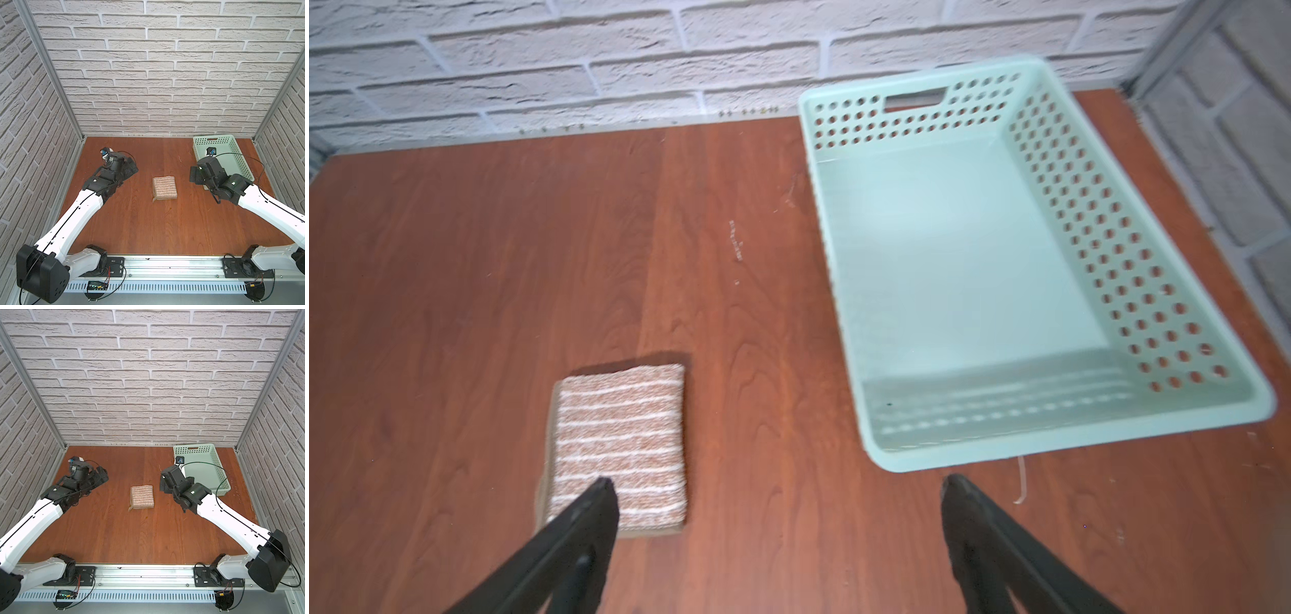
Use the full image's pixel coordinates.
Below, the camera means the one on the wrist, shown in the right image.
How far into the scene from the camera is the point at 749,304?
368 mm

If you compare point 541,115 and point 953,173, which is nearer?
point 953,173

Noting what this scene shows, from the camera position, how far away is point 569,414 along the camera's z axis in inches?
13.06

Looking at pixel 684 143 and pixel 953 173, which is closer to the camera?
pixel 953 173

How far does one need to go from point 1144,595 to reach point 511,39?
764mm

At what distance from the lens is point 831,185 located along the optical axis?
420mm

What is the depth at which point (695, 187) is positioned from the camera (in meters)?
0.45

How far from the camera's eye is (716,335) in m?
0.36

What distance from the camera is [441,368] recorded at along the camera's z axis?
1.209 ft

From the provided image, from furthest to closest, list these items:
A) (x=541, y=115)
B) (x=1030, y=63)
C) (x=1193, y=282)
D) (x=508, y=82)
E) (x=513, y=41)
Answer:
(x=541, y=115), (x=508, y=82), (x=513, y=41), (x=1030, y=63), (x=1193, y=282)

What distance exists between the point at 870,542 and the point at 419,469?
421 mm

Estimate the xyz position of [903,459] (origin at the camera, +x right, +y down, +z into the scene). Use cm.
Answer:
(7.3, 9.2, 22.0)

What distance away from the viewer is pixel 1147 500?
269 millimetres

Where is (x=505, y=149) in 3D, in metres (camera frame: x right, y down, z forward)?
(-0.419, -0.212, 0.508)

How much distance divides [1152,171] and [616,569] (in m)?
0.59

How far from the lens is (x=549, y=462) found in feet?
1.03

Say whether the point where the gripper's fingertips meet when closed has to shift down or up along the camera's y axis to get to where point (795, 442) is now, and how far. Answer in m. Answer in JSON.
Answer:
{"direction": "down", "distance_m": 0.064}

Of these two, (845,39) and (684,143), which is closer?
(845,39)

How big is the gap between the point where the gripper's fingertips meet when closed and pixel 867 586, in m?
0.23

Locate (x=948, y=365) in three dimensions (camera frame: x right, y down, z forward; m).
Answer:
(0.149, 0.053, 0.321)

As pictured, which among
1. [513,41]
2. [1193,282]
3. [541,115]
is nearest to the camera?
[1193,282]

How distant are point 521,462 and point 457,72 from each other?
44.3 cm

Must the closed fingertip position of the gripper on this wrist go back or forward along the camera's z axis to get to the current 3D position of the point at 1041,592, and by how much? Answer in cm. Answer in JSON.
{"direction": "back", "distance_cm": 3.2}

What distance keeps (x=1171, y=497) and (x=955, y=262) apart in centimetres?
24.0

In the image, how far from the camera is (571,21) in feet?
1.27

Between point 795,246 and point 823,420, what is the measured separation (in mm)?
179

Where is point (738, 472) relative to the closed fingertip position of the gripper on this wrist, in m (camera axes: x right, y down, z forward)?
(-0.044, 0.086, 0.207)
